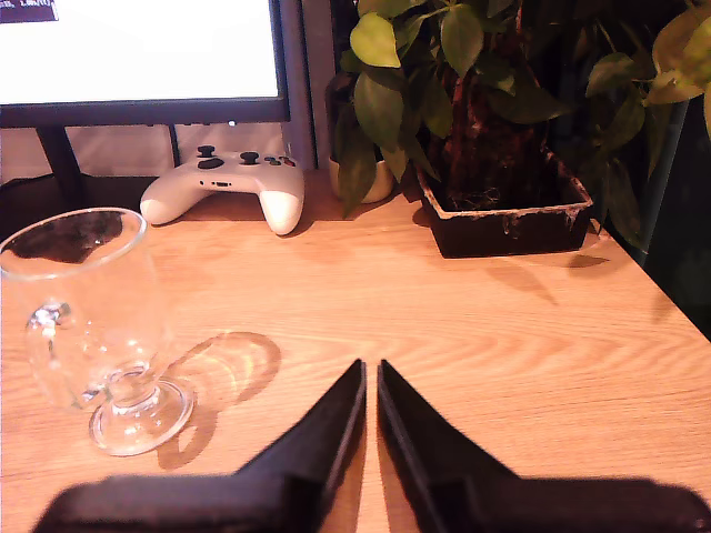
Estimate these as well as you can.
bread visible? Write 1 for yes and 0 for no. 0
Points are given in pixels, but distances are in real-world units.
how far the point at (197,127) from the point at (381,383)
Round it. 0.51 metres
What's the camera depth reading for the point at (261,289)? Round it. 0.39 metres
